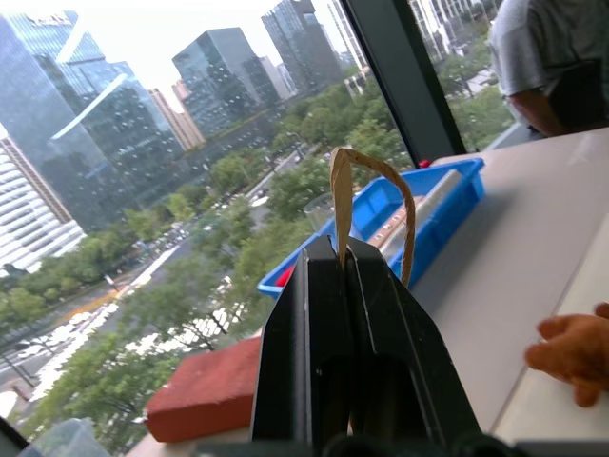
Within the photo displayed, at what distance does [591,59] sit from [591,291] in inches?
37.10

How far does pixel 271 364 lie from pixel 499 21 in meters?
1.26

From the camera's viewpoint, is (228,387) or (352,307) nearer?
(352,307)

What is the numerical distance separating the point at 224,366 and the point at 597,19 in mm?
1182

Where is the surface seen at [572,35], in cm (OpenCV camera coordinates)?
(70.1, -51.5, 95.9)

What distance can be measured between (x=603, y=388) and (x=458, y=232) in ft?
0.99

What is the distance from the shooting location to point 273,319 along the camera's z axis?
70 millimetres

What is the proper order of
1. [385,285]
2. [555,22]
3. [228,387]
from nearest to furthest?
[385,285], [228,387], [555,22]

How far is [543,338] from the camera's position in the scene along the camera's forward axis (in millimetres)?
292

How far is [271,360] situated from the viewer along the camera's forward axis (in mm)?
63

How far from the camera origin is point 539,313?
34.5 cm

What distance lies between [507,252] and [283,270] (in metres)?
0.33

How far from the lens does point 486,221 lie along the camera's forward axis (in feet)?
1.71

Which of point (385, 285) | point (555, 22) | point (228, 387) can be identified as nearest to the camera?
point (385, 285)

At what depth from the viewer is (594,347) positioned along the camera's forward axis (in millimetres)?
251

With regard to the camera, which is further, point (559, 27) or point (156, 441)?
point (559, 27)

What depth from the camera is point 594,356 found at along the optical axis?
0.823ft

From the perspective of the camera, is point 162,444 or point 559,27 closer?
point 162,444

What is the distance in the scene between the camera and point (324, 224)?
0.60 meters

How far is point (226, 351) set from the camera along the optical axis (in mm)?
505

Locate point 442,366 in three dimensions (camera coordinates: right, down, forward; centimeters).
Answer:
(2.3, 2.2, 6.2)

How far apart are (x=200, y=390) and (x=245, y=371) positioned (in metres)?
0.06

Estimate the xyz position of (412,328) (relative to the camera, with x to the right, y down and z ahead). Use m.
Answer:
(0.019, 0.017, 0.066)
